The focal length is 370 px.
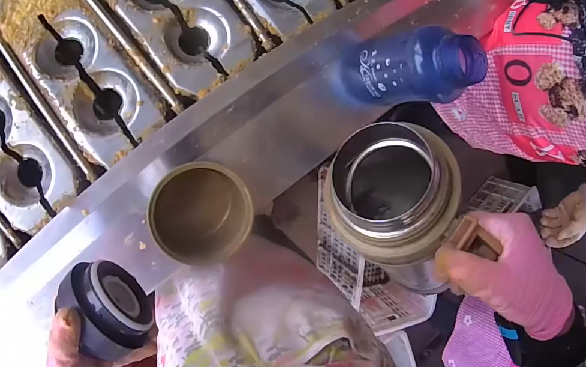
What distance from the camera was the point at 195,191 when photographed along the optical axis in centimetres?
44.7

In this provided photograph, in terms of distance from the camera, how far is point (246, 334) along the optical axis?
37.4cm

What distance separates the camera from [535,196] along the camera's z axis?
1.405m

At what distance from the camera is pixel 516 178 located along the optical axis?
1.685 m

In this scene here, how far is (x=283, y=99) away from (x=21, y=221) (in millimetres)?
385

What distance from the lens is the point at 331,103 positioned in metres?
0.507

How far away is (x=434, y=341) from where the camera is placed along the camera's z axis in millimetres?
1575

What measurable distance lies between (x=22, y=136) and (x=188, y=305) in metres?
0.318

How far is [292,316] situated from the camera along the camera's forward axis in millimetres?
384

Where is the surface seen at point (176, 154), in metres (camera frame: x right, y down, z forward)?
(-0.141, -0.037, 0.434)

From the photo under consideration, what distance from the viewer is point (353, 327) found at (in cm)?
39.0

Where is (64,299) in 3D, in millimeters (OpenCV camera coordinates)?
(-176, 88, 237)

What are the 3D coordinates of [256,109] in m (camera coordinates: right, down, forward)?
(-0.044, -0.094, 0.458)

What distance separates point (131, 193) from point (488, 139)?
78.2 cm

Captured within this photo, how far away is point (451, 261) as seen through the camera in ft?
0.785
